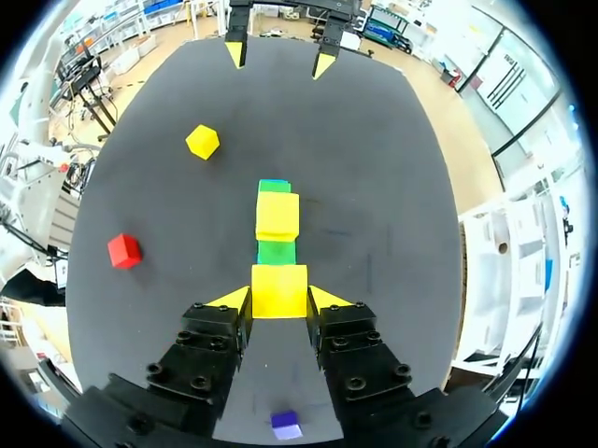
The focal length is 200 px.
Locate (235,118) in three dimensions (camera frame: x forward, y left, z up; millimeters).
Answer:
(270, 78, 154)

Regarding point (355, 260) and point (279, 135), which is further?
point (279, 135)

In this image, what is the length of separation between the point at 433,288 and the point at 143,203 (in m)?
0.428

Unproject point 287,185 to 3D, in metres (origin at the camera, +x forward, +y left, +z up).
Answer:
(0.205, -0.001, 0.034)

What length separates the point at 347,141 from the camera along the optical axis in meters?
0.277

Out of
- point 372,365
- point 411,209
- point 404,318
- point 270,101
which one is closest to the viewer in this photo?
point 372,365

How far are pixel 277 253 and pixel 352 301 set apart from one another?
0.390 feet

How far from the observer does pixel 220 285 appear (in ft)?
0.652

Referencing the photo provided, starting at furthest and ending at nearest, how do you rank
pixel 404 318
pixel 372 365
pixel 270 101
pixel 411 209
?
pixel 270 101
pixel 411 209
pixel 404 318
pixel 372 365

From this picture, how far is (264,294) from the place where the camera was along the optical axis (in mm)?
93

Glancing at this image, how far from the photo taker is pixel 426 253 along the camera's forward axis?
0.773 feet

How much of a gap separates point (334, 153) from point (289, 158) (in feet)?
0.217

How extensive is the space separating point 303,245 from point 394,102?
38.2cm

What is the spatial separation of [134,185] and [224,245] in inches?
6.70

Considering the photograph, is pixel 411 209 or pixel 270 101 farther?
pixel 270 101

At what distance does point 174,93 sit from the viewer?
27.9cm

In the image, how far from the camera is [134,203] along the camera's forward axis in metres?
0.213

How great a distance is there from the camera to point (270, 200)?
0.455 ft

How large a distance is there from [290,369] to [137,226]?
0.257 meters

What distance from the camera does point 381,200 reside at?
252 millimetres

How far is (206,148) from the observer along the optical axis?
0.229 m

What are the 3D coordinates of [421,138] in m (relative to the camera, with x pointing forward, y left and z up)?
(0.310, -0.275, 0.162)

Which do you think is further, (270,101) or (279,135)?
(270,101)
